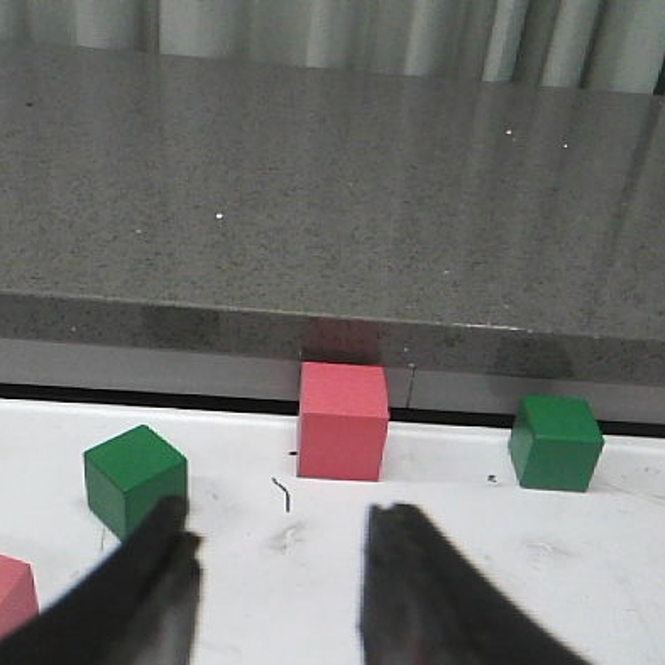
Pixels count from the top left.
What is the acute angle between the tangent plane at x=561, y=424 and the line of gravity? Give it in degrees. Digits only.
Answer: 88
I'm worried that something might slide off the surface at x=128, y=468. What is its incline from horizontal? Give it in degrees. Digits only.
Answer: 0
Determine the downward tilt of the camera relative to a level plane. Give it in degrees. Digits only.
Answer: 32
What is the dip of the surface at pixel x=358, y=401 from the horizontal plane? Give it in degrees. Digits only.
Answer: 1
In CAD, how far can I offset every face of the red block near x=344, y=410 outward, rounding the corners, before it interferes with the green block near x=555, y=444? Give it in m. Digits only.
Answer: 0.099
